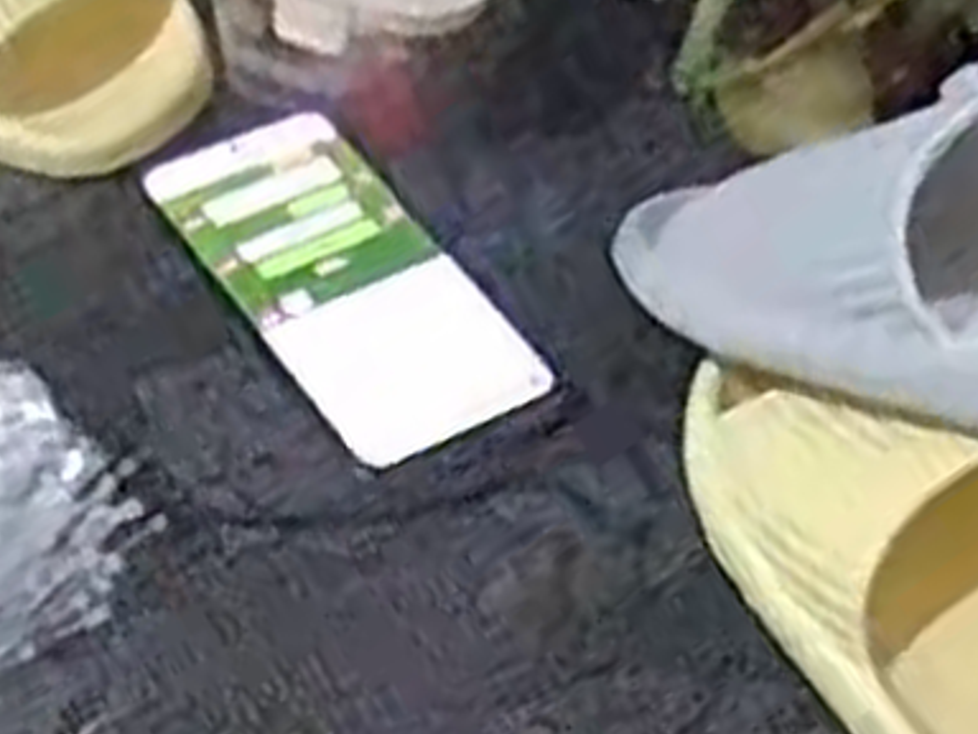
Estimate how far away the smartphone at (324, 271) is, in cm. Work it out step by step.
Opposite edges: (226, 139), (466, 436)
Real size across the line of sight ≈ 12.6 cm
Size in the image = √((466 - 226)² + (436 - 139)²) = 382 px
Focal length ≈ 2000 px
Distance from the camera = focal length × real size / size in the image = 2000 × 12.6 / 382 = 66.0 cm
